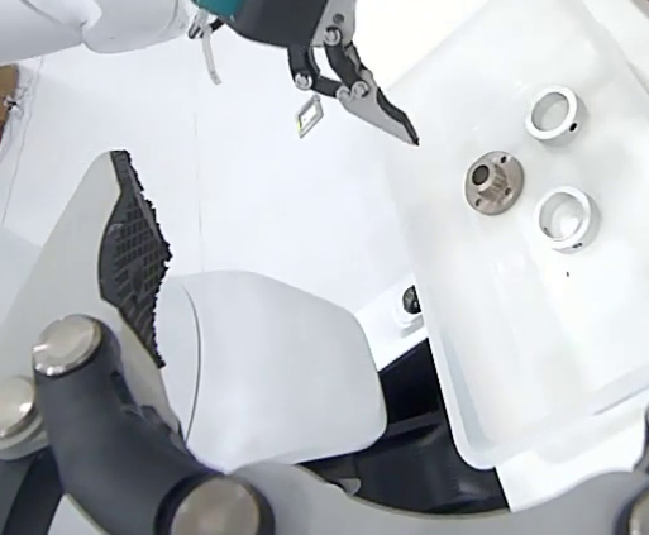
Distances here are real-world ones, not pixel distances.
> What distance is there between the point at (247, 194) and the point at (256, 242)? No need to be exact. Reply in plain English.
Roughly 257 mm.
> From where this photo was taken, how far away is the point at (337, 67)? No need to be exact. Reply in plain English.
Estimated at 316 mm.
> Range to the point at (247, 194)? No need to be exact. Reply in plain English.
That's 2494 mm.
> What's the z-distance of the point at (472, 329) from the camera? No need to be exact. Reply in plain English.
497 mm, roughly.
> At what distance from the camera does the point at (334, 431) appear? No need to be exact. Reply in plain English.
Estimated at 563 mm.
